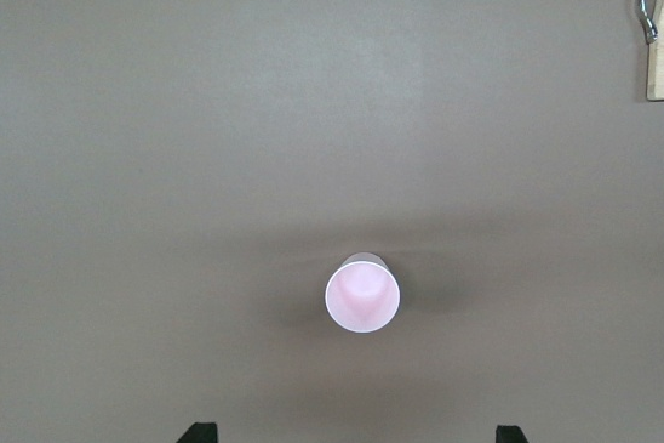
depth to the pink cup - 503 millimeters
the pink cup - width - 76 millimeters
